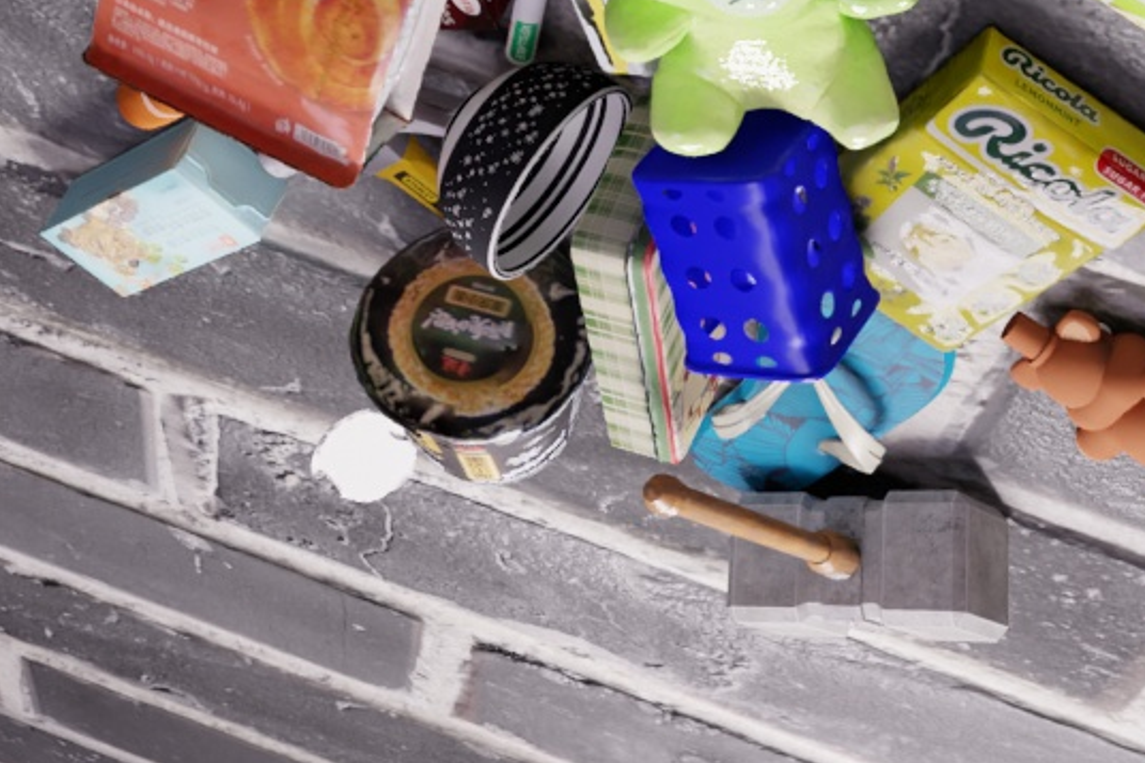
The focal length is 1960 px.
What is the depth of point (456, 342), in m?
1.08
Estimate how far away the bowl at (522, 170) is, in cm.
104.0
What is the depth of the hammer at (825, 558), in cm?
116.4
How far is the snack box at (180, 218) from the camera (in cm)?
126.2
